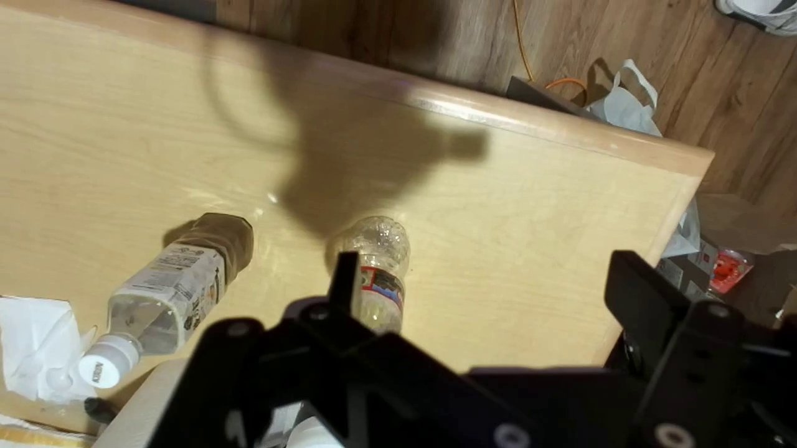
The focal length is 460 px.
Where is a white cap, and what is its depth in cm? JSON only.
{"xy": [109, 359], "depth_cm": 31.1}
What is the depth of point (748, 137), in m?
1.213
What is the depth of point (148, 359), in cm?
59.3
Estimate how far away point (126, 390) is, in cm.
61.7
